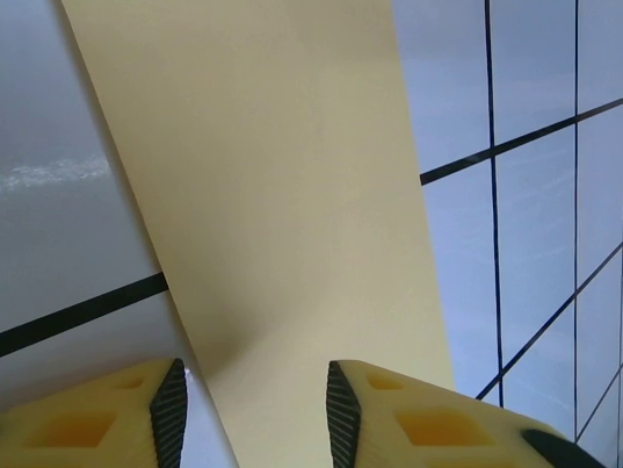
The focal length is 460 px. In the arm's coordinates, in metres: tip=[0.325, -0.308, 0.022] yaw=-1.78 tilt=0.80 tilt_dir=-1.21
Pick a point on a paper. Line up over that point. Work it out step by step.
Paper: pixel (240, 54)
Spot straight below the gripper: (220, 362)
Error right in the image ≈ 0.004 m
Error up in the image ≈ 0.068 m
Image right, in the arm's axes = (cos(yaw), sin(yaw)) = (cos(-1.78), sin(-1.78)) = (-0.208, -0.978)
Image up, in the arm's axes = (-sin(yaw), cos(yaw)) = (0.978, -0.208)
Move = error right · image right + error up · image up = 0.004 · (-0.208, -0.978) + 0.068 · (0.978, -0.208) = (0.066, -0.018) m
Target = tip + move = (0.325, -0.308) + (0.066, -0.018) = (0.391, -0.326) m
Distance to move = √(0.066² + (-0.018)²) = 0.068 m
Lined up already (within 0.02 m)? 0.068 ≥ 0.02, so no
